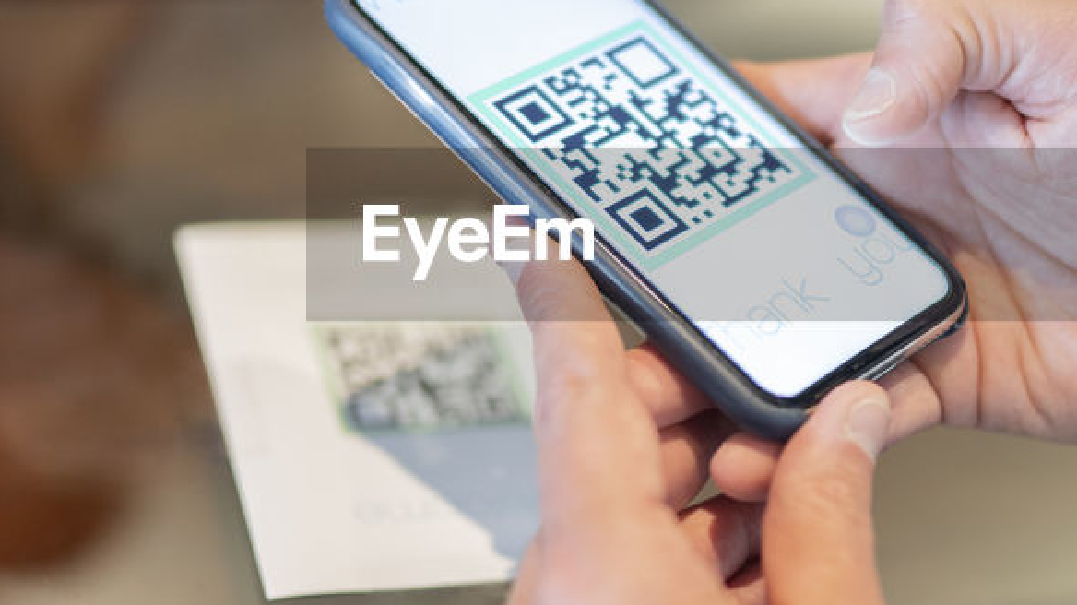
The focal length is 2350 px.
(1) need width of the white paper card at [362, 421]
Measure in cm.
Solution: 10.4 cm
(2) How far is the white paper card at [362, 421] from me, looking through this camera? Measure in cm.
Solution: 51.0 cm
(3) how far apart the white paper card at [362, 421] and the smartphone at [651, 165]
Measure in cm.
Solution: 8.4 cm
